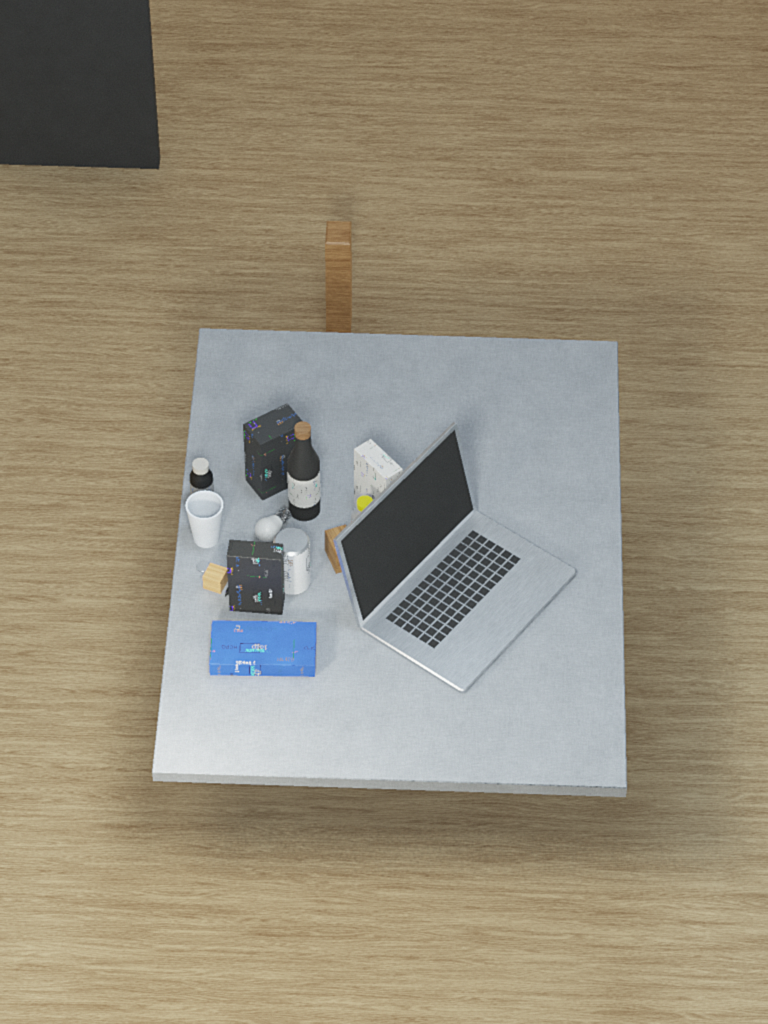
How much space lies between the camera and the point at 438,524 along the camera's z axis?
17.474 feet

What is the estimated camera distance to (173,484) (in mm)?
6430

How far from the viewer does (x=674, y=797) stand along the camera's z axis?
232.49 inches

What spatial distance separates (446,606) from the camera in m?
5.264

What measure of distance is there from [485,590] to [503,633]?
0.336 ft

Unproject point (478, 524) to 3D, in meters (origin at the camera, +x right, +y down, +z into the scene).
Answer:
(0.176, 0.023, 5.390)

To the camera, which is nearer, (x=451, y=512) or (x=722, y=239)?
(x=451, y=512)

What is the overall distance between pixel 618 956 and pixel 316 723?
0.942m

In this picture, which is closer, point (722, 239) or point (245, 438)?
point (245, 438)

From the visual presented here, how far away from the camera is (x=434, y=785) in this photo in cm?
504.4

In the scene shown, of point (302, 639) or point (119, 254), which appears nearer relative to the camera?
point (302, 639)

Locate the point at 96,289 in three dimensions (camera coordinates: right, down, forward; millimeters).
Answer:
(-676, -523, 6812)

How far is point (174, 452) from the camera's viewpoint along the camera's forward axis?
6.490 meters

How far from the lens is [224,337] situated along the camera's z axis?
5706 millimetres

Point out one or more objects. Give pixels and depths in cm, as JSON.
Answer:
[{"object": "bulb", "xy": [271, 525], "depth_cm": 534.4}, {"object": "box", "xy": [256, 577], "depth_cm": 518.6}]

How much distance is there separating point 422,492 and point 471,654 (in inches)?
12.18

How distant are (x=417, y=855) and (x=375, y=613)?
757 millimetres

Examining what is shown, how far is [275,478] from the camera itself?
5.412 m
